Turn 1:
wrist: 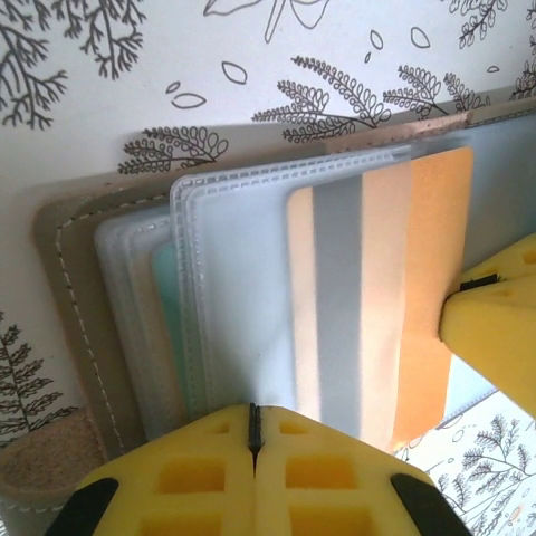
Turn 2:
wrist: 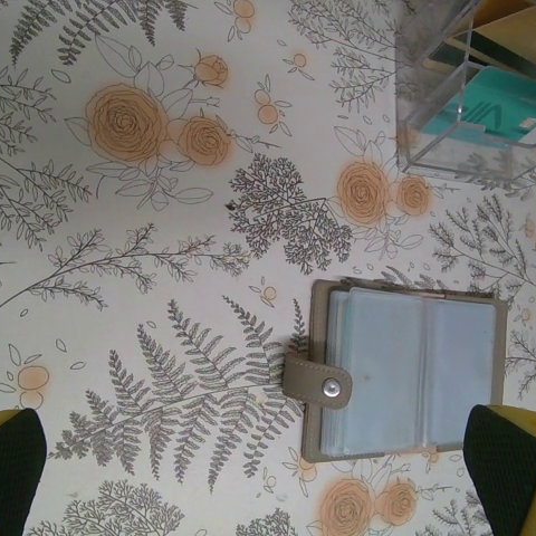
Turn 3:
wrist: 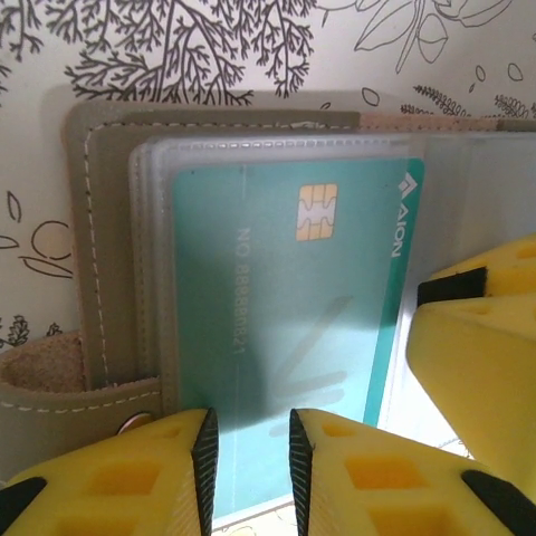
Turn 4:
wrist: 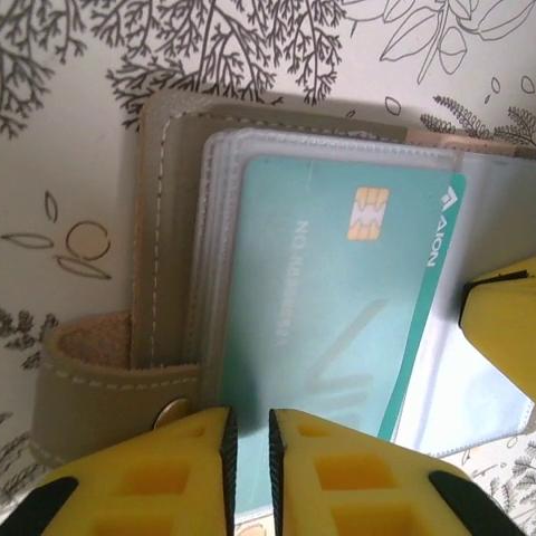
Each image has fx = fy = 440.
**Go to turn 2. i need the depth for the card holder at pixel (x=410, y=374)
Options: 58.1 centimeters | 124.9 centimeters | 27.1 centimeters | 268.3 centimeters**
27.1 centimeters

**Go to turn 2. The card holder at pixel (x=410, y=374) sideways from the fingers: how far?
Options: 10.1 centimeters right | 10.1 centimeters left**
10.1 centimeters right

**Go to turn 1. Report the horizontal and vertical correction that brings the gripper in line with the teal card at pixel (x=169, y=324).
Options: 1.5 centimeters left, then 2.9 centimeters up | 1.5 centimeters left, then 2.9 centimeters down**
1.5 centimeters left, then 2.9 centimeters up

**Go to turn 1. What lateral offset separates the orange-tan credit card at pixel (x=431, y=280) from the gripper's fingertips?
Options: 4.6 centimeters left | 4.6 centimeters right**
4.6 centimeters right

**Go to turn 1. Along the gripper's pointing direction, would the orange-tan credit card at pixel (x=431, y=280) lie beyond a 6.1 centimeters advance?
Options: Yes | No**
No

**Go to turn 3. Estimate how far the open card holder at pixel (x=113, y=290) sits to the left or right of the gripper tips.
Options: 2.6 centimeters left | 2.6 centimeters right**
2.6 centimeters left

